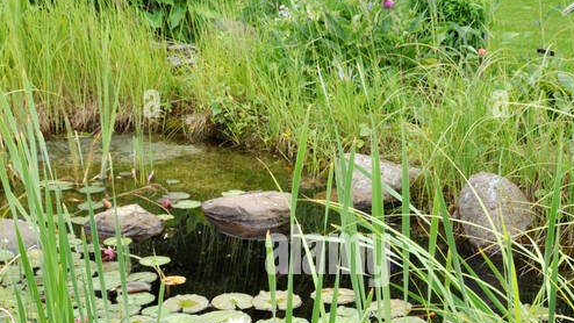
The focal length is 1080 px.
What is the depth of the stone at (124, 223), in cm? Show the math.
Opposite edges: (94, 222), (163, 222)
Real size ≈ 25.1 cm
Size in the image = 163 − 94 = 69 px
Depth = focal length × real size ÷ size in the image = 1080 × 25.1 ÷ 69 = 392.9 cm
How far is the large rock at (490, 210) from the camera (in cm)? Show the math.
Opposite edges: (457, 212), (534, 212)
Real size ≈ 26.7 cm
Size in the image = 534 − 457 = 77 px
Depth = focal length × real size ÷ size in the image = 1080 × 26.7 ÷ 77 = 374.5 cm
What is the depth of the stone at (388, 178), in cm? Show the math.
Opposite edges: (350, 174), (422, 174)
Real size ≈ 27.8 cm
Size in the image = 422 − 350 = 72 px
Depth = focal length × real size ÷ size in the image = 1080 × 27.8 ÷ 72 = 417.0 cm
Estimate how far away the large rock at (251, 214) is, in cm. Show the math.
Opposite edges: (202, 211), (290, 211)
Real size ≈ 32.9 cm
Size in the image = 290 − 202 = 88 px
Depth = focal length × real size ÷ size in the image = 1080 × 32.9 ÷ 88 = 403.8 cm
